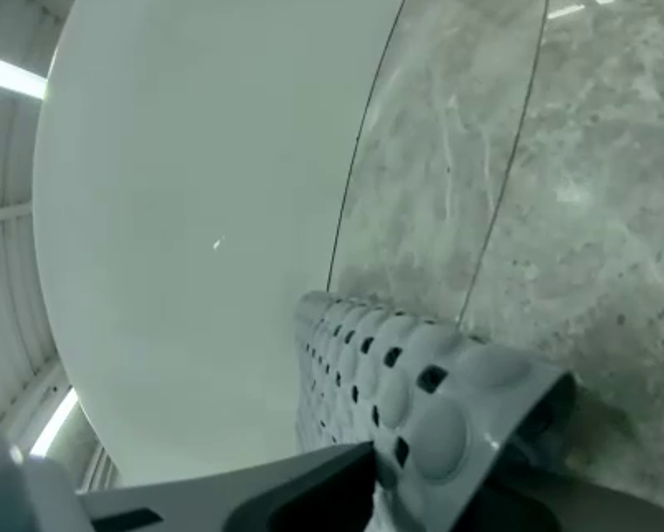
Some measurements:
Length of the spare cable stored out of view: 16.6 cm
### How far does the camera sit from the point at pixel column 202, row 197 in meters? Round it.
0.40m

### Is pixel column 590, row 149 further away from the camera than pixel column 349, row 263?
no

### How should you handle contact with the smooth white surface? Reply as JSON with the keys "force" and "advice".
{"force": "light", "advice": "Touch it gently and avoid dragging hard parts across it, so it doesn't get scratched."}

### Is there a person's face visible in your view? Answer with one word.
No

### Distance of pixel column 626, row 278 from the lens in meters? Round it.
0.05m

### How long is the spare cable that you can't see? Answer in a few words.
16.6 cm

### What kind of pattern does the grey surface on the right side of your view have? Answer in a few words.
Mottled, marble-like pattern

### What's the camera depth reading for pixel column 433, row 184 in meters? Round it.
0.19m

